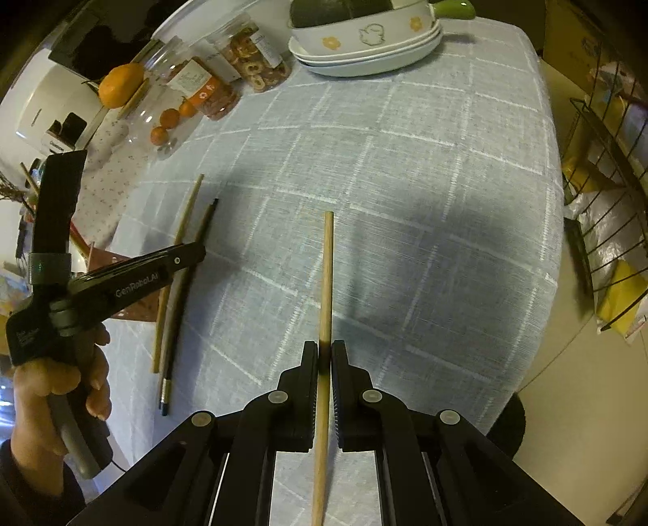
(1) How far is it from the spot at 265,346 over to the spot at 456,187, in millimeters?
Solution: 175 mm
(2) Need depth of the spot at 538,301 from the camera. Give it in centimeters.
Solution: 11 cm
